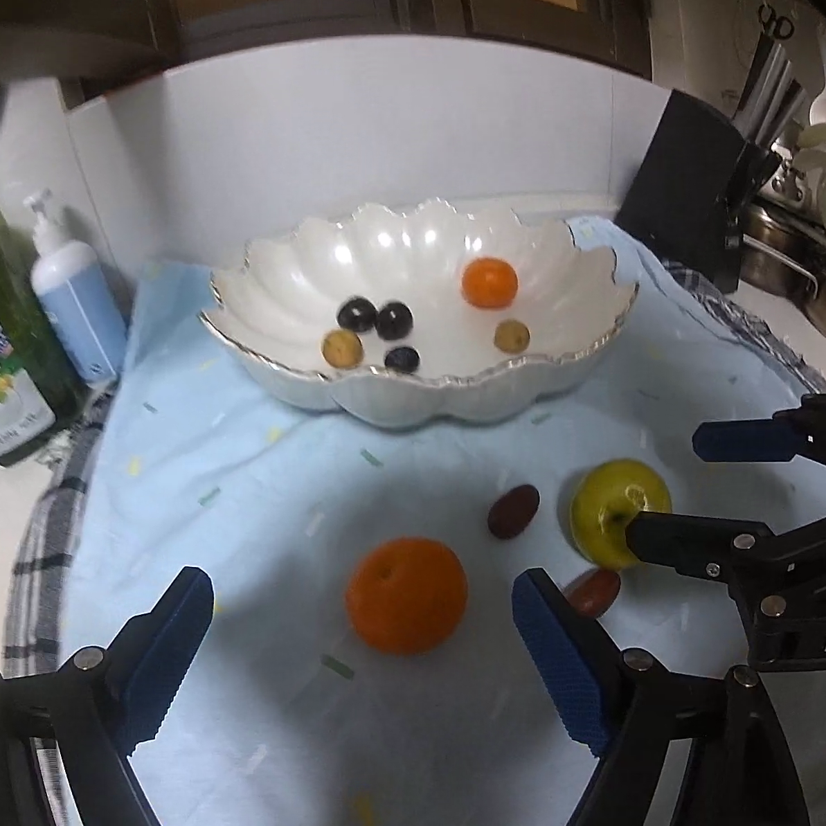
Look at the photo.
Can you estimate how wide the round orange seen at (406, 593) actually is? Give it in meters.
I'd estimate 0.045 m.
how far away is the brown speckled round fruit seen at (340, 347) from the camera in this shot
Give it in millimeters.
264 mm or so.
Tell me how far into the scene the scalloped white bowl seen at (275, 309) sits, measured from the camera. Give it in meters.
About 0.309 m from the camera.
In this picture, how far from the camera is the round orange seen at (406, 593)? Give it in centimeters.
14.2 cm or so.
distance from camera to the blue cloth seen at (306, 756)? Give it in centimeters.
13.1 cm from the camera.
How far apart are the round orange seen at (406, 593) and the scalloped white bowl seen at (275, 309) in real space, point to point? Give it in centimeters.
About 24.5 cm apart.
